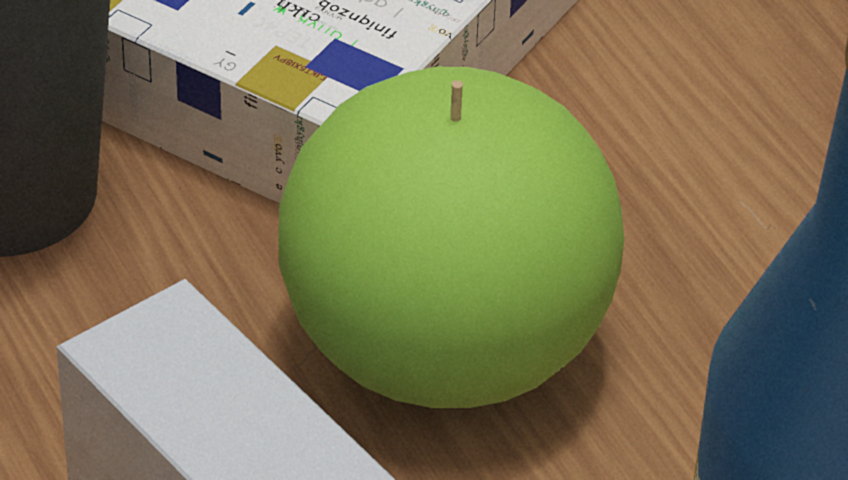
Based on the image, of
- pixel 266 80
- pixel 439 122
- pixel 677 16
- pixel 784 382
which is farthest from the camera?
pixel 677 16

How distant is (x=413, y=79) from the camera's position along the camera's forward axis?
2.281 ft

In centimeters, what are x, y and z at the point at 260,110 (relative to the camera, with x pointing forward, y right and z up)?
(74.8, -4.1, 3.2)

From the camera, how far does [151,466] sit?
650mm

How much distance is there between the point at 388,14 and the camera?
2.523 ft

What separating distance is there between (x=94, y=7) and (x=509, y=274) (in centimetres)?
12.2

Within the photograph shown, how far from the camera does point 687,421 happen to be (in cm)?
71.7

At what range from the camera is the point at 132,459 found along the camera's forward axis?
657mm

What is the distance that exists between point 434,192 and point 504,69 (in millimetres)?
139

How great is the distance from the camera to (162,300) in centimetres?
67.4

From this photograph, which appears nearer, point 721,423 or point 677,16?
point 721,423

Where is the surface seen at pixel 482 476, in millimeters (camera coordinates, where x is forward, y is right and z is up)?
(703, 14, -55)

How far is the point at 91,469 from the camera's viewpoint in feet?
2.23

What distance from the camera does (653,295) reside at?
747 mm

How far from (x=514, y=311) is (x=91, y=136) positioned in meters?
0.13

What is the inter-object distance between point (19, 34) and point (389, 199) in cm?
9.7

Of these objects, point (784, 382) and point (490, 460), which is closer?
point (784, 382)

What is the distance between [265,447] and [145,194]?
143 millimetres

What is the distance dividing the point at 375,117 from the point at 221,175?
0.10 meters

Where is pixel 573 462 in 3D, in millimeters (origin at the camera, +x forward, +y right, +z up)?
(707, 35, -52)

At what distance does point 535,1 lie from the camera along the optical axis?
2.631 ft

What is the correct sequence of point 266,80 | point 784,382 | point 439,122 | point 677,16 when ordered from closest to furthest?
point 784,382 < point 439,122 < point 266,80 < point 677,16
